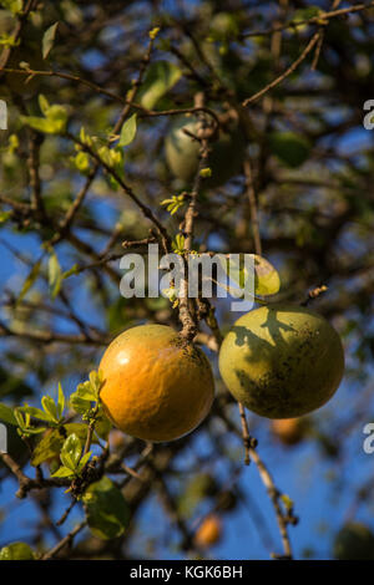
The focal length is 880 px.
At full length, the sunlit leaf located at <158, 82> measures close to 4.1 cm.
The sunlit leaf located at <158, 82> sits 71.0 cm from the camera.
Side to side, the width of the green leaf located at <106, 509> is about 3.0 cm.
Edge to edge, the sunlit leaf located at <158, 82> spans 2.2 cm.
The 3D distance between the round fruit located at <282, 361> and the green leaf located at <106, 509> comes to 18.8 cm.
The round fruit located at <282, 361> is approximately 8.0 cm in width.
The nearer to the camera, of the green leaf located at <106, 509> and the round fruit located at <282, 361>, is the round fruit.
